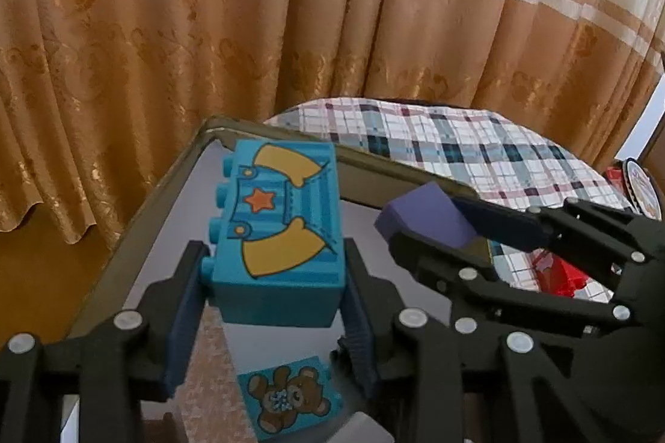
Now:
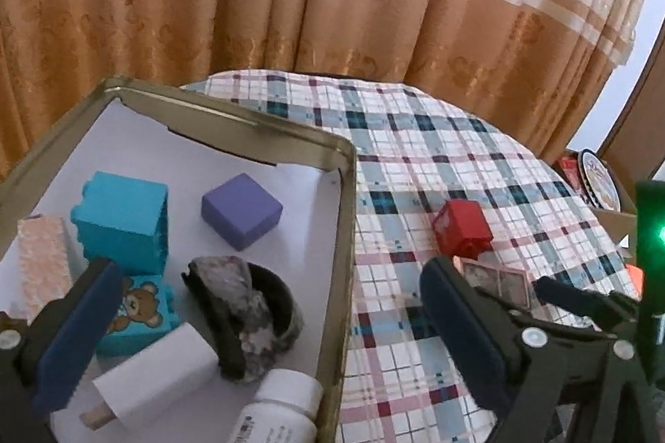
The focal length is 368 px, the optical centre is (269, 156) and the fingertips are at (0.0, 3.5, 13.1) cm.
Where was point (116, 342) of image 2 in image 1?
[287, 440]
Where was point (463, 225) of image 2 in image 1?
[565, 266]
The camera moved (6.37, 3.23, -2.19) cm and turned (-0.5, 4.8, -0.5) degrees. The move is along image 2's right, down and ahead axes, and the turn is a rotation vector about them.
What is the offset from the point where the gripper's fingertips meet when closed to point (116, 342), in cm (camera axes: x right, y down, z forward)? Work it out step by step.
In image 1: (287, 440)
Lens distortion: too large to triangulate
Estimated depth ≈ 14.3 cm
Right of the camera ≈ -7.1 cm
Down from the camera ≈ 8.5 cm
From the fingertips = (right, down, depth) - fingertips = (-7.1, 8.5, 14.3) - (0.0, 3.5, 13.1) = (-7.1, 5.0, 1.2) cm
Is that point where the fingertips would close? no
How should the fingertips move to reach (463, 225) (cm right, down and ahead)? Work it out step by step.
In image 1: (565, 266)
Lens distortion: too large to triangulate
Estimated depth ≈ 24.1 cm
Right of the camera ≈ 14.2 cm
Down from the camera ≈ 5.1 cm
From the fingertips = (right, down, depth) - fingertips = (14.2, 5.1, 24.1) - (0.0, 3.5, 13.1) = (14.2, 1.6, 11.0) cm
Is that point where the fingertips would close? no
